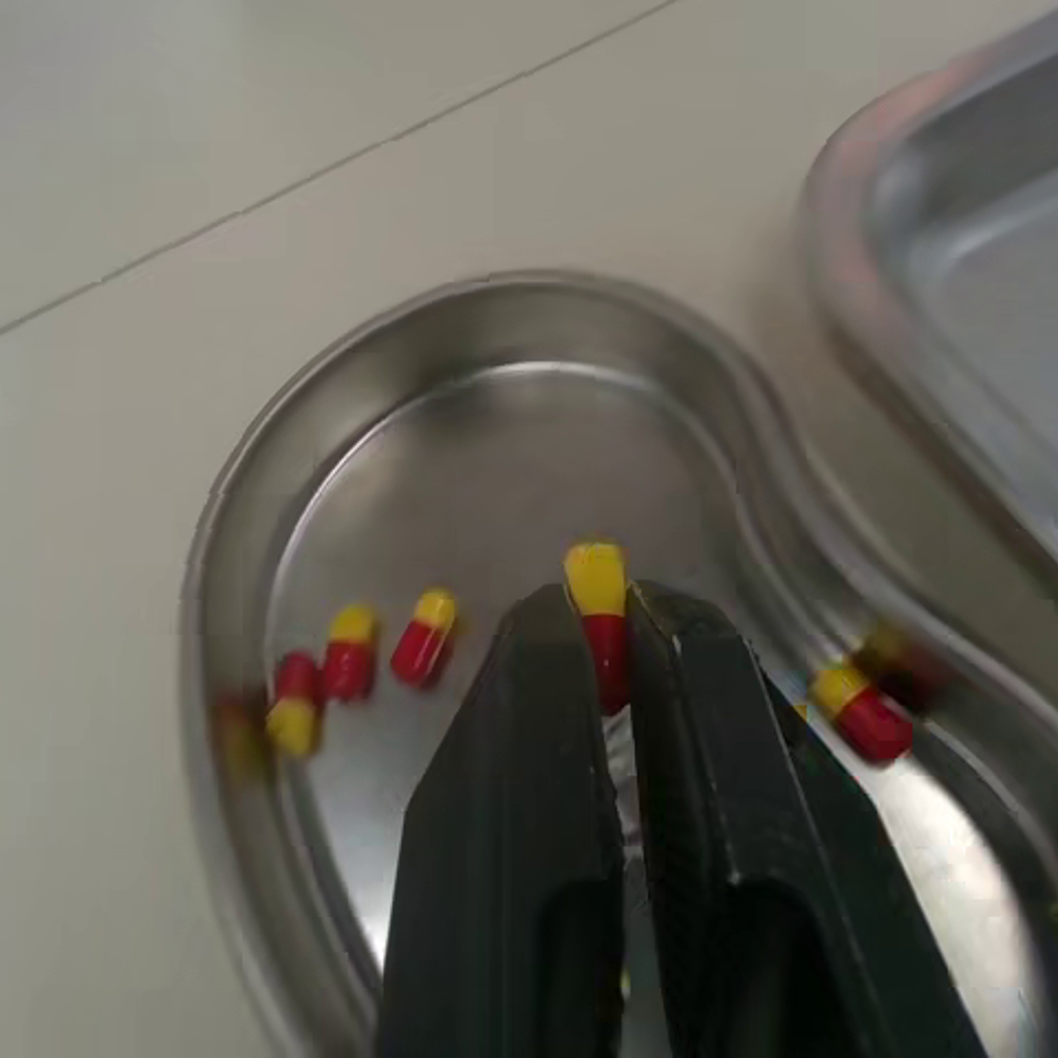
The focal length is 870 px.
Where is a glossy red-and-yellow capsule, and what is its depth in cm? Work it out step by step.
Position in the image: (419, 655)
Opposite edges: (405, 682), (448, 595)
Size in pixels = sqrt((448 - 405)^2 + (682 - 595)^2) = 97 px
Real size ≈ 1.7 cm
Distance from the camera = focal length * real size / size in pixels = 870 * 1.7 / 97 = 15.2 cm
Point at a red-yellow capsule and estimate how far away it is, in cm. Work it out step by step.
Position in the image: (856, 706)
Opposite edges: (819, 672), (900, 753)
Size in pixels = sqrt((900 - 819)^2 + (753 - 672)^2) = 115 px
Real size ≈ 1.7 cm
Distance from the camera = focal length * real size / size in pixels = 870 * 1.7 / 115 = 12.9 cm
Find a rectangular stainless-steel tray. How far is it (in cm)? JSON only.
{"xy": [1021, 219], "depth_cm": 18.9}
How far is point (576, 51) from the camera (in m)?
0.256
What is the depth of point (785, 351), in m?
0.188
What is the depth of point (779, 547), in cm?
15.4
